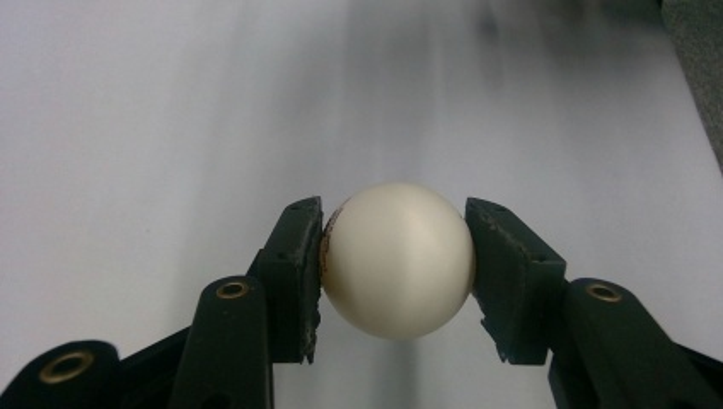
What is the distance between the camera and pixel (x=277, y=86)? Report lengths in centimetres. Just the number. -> 20.5
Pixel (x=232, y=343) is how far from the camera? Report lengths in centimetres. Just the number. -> 5.6
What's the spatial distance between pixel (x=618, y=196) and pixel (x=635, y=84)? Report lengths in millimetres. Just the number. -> 64
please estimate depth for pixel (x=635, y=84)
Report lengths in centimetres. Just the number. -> 18.1
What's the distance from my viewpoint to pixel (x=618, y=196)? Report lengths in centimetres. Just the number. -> 16.1
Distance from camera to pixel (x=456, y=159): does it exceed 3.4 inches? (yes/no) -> yes
